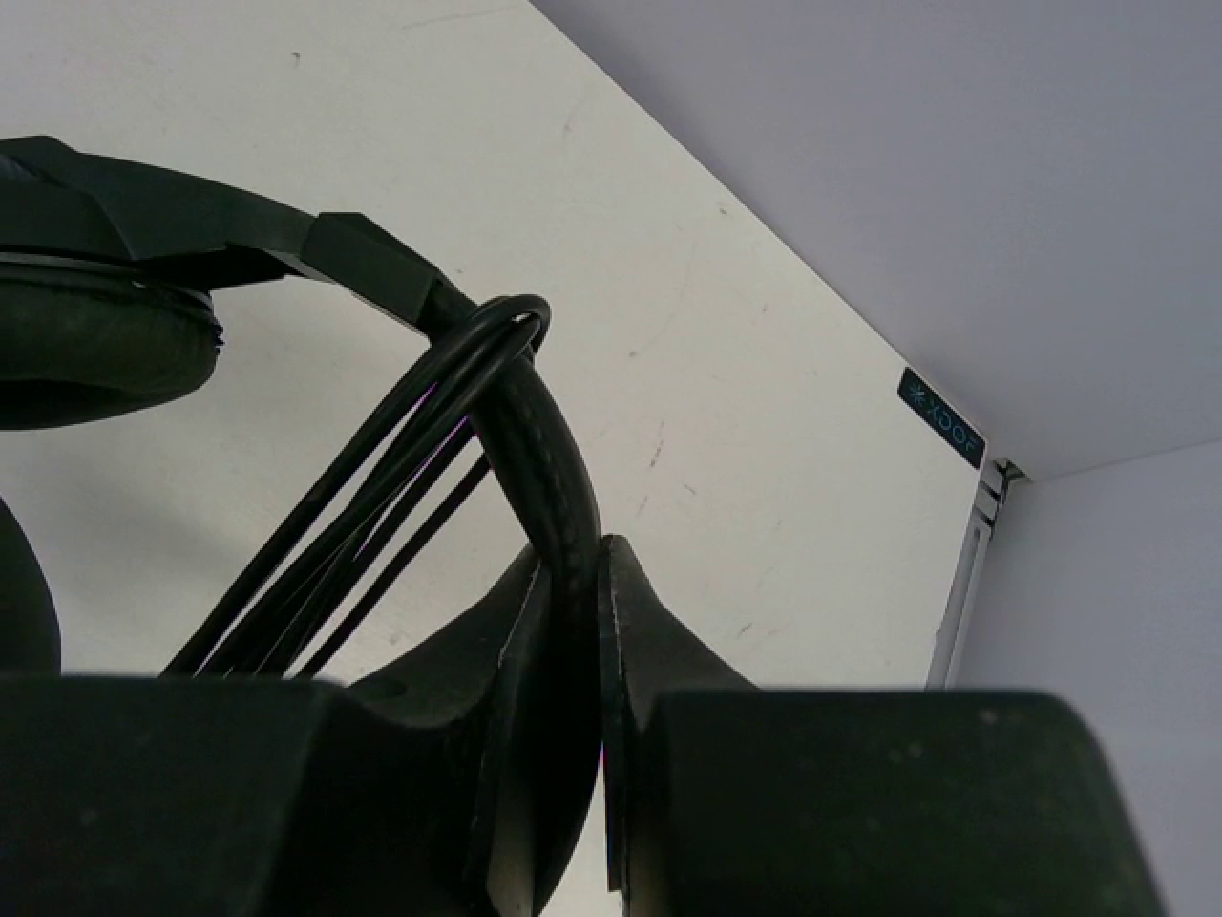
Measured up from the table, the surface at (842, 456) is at 0.00 m.
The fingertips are 0.27 m off the table.
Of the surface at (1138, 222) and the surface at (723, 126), the surface at (1138, 222) is higher.
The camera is 0.40 m above the table.
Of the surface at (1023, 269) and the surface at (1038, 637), the surface at (1023, 269) is higher.
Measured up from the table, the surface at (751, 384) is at 0.00 m.
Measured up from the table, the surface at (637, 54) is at 0.02 m.
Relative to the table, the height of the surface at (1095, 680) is 0.08 m.
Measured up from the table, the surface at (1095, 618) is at 0.07 m.
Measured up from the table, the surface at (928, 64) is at 0.16 m.
